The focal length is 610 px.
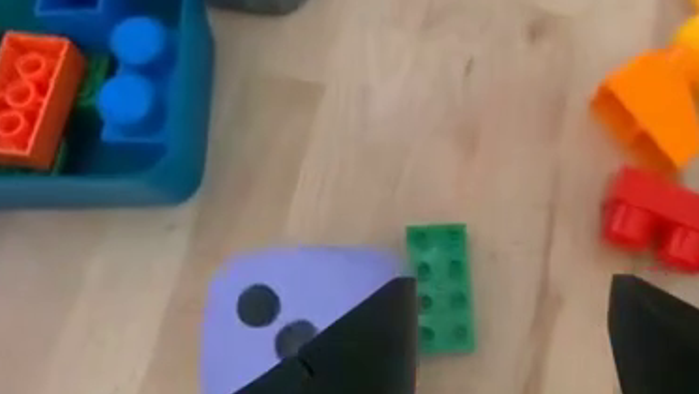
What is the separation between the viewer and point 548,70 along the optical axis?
347mm

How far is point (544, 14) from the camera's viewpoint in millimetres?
359

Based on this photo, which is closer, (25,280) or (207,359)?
(207,359)

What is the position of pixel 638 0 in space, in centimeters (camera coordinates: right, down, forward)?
(18.1, -12.4, 35.5)

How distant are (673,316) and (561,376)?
23.7 centimetres

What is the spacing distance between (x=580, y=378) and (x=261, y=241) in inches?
7.10

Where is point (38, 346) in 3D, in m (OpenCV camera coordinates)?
(-0.152, 0.074, 0.331)

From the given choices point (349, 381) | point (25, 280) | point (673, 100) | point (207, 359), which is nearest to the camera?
point (349, 381)

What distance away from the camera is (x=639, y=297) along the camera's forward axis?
0.086m

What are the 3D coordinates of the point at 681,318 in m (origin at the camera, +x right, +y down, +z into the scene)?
(0.046, 0.017, 0.078)

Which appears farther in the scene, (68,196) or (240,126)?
(240,126)

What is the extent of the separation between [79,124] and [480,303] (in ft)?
0.764

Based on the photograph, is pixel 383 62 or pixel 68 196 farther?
pixel 383 62

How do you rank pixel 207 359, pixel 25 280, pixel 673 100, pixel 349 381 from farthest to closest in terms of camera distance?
pixel 25 280 → pixel 673 100 → pixel 207 359 → pixel 349 381

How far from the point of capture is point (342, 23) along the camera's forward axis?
1.215 feet

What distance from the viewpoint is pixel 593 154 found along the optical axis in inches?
12.95

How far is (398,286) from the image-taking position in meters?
0.103

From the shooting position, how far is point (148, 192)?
1.016 feet

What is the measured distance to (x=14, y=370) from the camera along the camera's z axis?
1.077ft

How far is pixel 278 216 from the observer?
1.108 ft

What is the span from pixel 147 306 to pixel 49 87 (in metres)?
0.118

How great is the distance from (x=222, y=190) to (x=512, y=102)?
6.71 inches

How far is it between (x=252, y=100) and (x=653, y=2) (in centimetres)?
25.3
